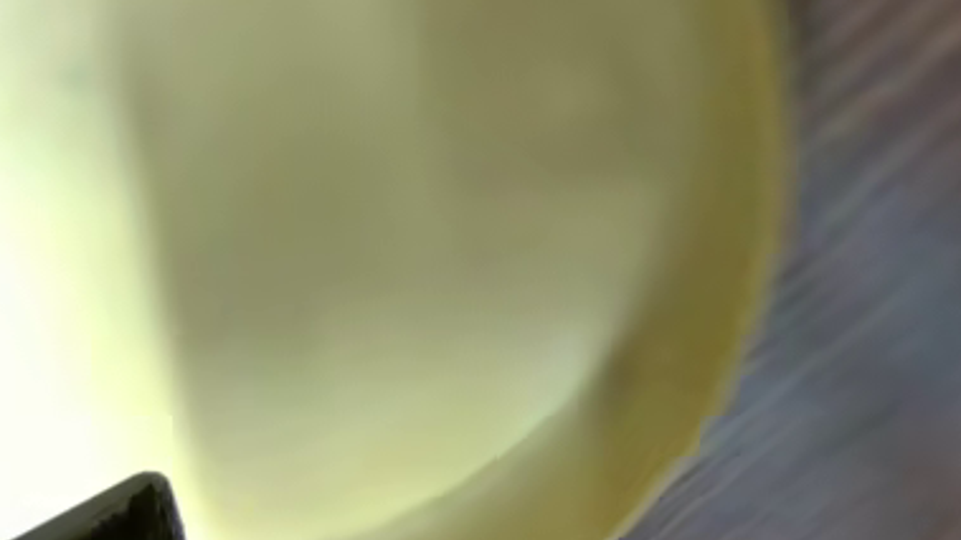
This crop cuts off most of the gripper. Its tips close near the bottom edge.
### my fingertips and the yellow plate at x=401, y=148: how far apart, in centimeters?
6.9 centimeters

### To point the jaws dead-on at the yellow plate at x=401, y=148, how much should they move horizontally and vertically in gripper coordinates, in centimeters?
left by 2.8 centimeters, up by 2.5 centimeters

